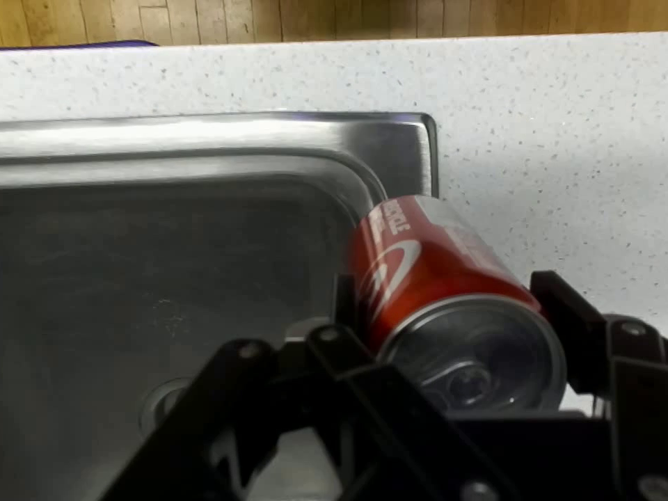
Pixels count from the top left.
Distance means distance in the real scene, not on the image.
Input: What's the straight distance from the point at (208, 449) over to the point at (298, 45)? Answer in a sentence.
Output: They're about 24.4 cm apart.
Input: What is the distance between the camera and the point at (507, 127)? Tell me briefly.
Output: 31.2 cm from the camera.
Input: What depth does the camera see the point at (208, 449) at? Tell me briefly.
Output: 8.9 cm or so.
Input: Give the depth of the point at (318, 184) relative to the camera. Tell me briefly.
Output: Maybe 31.7 cm.
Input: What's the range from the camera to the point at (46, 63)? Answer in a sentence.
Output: It's about 28.2 cm away.
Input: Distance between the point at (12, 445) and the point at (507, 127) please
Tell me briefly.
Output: Somewhere around 55.4 cm.
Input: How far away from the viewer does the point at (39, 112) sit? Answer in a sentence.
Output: It's about 29.0 cm away.
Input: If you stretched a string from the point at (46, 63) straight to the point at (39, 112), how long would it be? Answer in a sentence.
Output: It comes to 2.7 cm.
